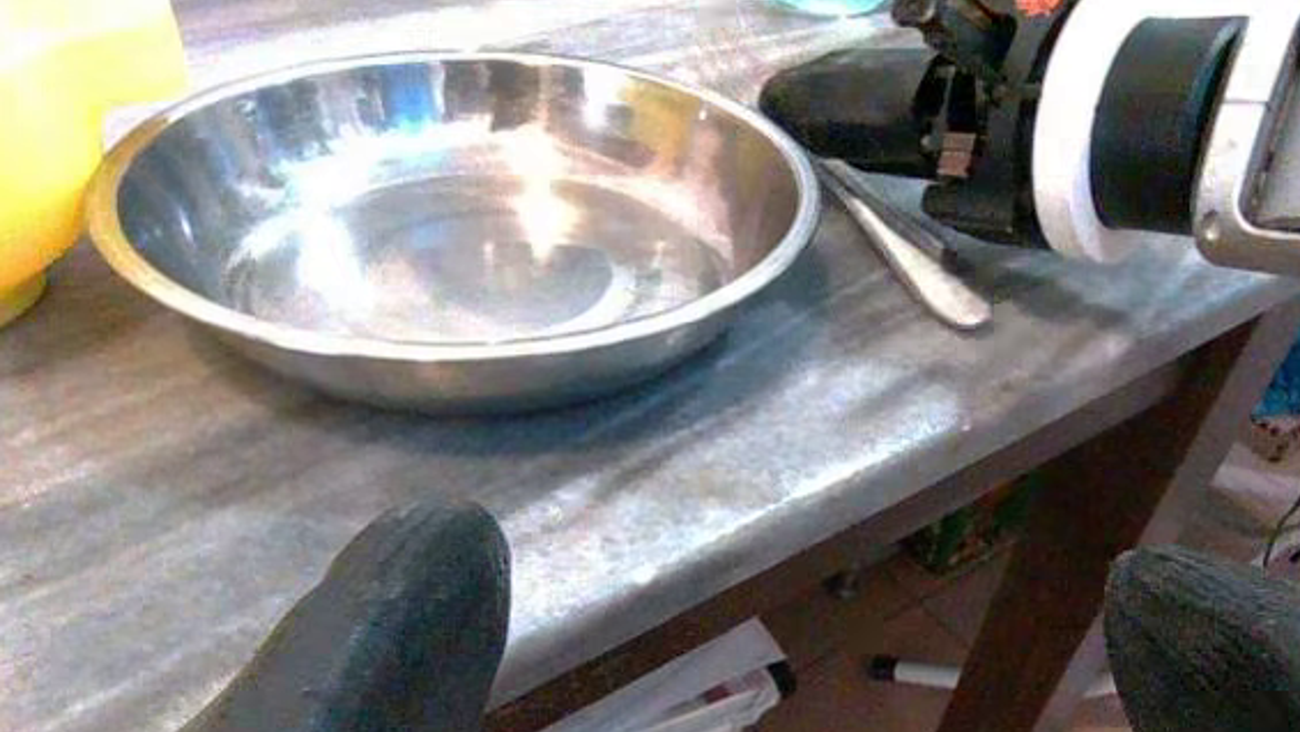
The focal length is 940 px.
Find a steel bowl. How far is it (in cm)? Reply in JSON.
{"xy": [422, 231], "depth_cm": 25.4}
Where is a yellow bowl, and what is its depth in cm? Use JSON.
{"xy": [88, 44], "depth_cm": 19.7}
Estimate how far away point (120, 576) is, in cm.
16.8
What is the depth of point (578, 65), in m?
0.272
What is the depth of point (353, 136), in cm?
25.6
